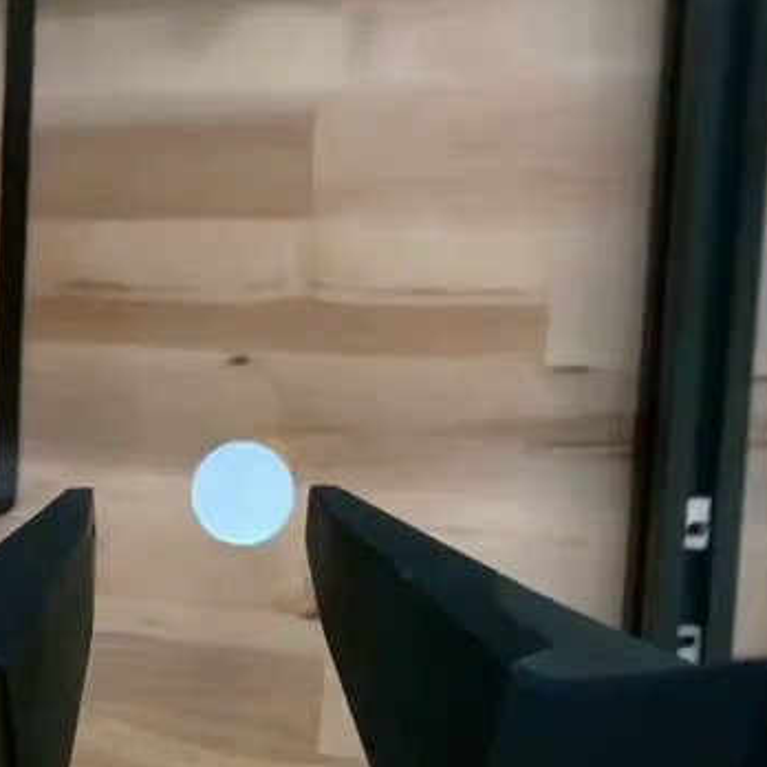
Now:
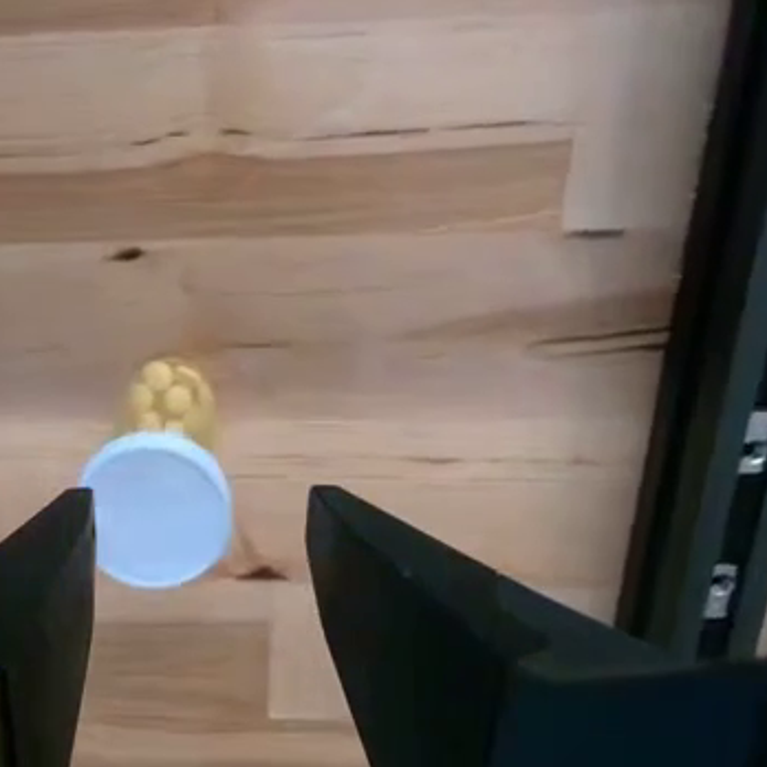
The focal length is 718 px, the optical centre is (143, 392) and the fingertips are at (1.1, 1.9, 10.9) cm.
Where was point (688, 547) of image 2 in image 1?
[656, 607]
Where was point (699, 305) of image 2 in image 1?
[649, 425]
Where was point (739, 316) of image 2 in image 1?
[669, 426]
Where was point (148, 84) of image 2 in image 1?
[262, 252]
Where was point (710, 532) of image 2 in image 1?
[671, 594]
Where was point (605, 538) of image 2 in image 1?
[599, 608]
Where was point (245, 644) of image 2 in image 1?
[300, 677]
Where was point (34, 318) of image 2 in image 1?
[169, 399]
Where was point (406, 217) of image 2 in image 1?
[433, 348]
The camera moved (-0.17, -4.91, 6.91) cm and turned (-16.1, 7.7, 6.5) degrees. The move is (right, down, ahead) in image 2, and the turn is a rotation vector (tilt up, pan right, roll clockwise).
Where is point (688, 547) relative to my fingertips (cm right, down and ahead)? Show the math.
Match in image 1: (656, 607)
Lens distortion: small
Corrected for the turn = (656, 607) rotated by (16.1, -7.7, -6.5) degrees = (517, 344)
Disparity in y = 344 − 547 = -203 px
Pixels from centre = 344 − 392 = -48 px
Depth = (focal length × move down − pixels from centre × move ahead) / disparity = (718 × (-4.91) − (-48) × 6.91) / (-203) = (-3525.38 − (-331.68)) / (-203) = -3193.7 / (-203) = 15.7 cm
Right of the camera ≈ 12.1 cm
Down from the camera ≈ 3.5 cm
From the fingertips = (right, down, depth) − fingertips = (12.1, 3.5, 15.7) − (1.1, 1.9, 10.9) = (11.0, 1.6, 4.8) cm
If I closed now, would that point be between the fingertips? no
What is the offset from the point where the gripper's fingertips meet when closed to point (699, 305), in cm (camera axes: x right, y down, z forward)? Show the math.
Match in image 1: (649, 425)
Lens distortion: small
Corrected for the turn = (649, 425) rotated by (16.1, -7.7, -6.5) degrees = (521, 175)
Disparity in x = 521 − 699 = -178 px
Pixels from centre = 521 − 143 = 378 px
Depth = (focal length × move right − pixels from centre × move ahead) / disparity = (718 × (-0.17) − 378 × 6.91) / (-178) = (-122.06 − 2611.98) / (-178) = -2734.04 / (-178) = 15.4 cm
Right of the camera ≈ 12.1 cm
Down from the camera ≈ -1.9 cm
From the fingertips = (right, down, depth) − fingertips = (12.1, -1.9, 15.4) − (1.1, 1.9, 10.9) = (11.0, -3.8, 4.5) cm
If I closed now, would that point be between the fingertips? no
